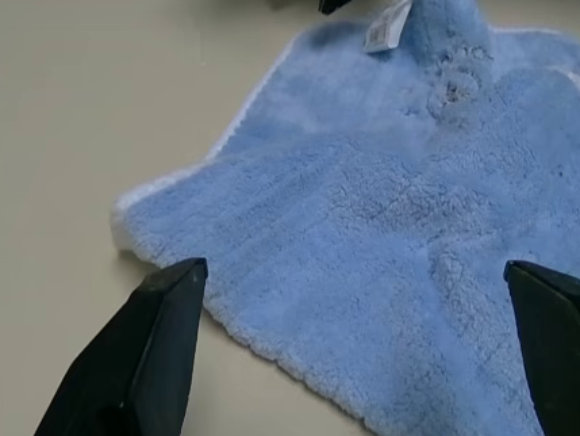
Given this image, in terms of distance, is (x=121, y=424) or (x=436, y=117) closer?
(x=121, y=424)

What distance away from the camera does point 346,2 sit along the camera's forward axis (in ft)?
0.833

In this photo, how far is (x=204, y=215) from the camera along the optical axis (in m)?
0.186

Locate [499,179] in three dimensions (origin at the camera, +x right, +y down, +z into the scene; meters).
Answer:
(0.075, -0.014, 0.190)

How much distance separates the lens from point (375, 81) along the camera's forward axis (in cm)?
23.2

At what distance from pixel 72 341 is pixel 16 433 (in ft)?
0.099

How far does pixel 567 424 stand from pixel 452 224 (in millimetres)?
102

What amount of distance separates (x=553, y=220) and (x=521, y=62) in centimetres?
8.0

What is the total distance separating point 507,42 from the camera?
9.27 inches

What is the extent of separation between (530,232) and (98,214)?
0.516 ft

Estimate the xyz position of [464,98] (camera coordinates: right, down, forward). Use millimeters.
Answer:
(70, -48, 214)

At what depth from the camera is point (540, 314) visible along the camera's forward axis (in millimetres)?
101

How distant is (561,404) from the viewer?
89 mm

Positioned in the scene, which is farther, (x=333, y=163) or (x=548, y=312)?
(x=333, y=163)

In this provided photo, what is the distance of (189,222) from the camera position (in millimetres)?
184

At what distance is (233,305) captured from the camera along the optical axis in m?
0.175

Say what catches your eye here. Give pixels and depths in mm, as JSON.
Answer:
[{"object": "little white loop tag", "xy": [387, 27], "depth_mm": 229}]
